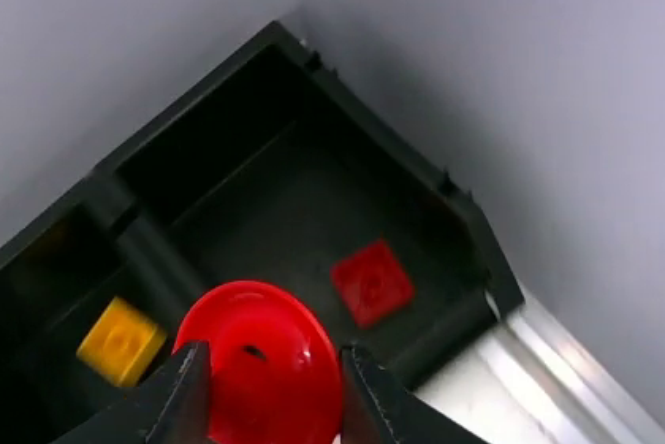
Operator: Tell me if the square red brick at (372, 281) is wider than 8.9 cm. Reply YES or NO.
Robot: NO
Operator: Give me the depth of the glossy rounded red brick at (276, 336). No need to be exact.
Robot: ~14 cm
